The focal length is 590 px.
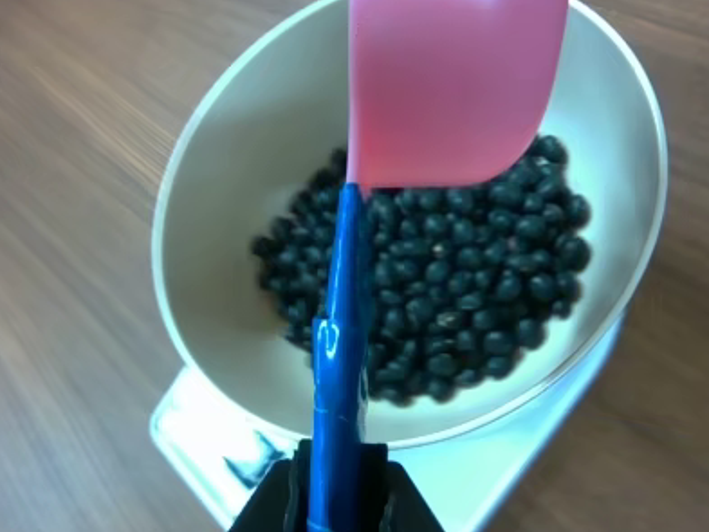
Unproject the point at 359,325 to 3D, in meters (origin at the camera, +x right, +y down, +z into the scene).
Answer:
(0.001, 0.009, 0.092)

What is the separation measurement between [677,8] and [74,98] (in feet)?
1.320

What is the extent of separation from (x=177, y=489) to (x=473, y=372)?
17.2 cm

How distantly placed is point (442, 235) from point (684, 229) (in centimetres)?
10.8

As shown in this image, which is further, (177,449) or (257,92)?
(177,449)

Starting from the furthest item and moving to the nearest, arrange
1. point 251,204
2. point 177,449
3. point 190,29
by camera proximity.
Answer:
1. point 190,29
2. point 177,449
3. point 251,204

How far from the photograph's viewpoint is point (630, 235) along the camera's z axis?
173 mm

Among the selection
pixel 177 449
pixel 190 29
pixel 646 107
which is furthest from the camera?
pixel 190 29

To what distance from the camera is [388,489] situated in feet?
0.262

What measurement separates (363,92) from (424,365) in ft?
0.440

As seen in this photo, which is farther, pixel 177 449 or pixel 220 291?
pixel 177 449

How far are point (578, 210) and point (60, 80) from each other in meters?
0.420

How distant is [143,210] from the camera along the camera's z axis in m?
0.371

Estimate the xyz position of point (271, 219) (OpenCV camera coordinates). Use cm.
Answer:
(-3.7, -2.1, 26.0)

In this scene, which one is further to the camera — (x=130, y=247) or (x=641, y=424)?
(x=130, y=247)

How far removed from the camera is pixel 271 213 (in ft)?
0.854

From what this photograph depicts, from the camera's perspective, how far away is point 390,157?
4.37 inches

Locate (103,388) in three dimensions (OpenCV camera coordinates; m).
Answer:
(-0.146, 0.071, 0.334)

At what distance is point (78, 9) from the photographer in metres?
0.486

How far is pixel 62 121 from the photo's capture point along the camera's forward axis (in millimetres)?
440

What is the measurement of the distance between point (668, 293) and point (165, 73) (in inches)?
13.60

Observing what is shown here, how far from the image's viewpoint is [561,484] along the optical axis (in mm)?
228

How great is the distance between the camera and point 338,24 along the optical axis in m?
0.230
